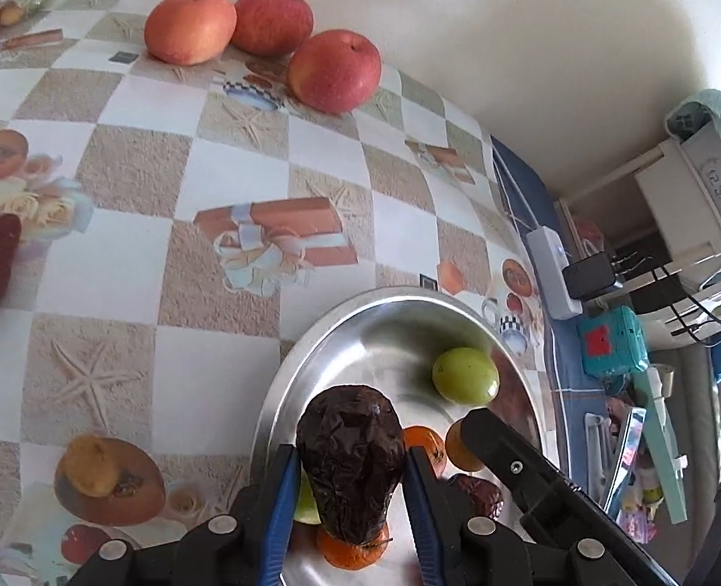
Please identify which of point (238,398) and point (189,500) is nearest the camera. Point (189,500)
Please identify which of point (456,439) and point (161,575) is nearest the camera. Point (161,575)
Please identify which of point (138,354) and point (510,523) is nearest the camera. Point (138,354)
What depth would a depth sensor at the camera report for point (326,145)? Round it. 27 centimetres
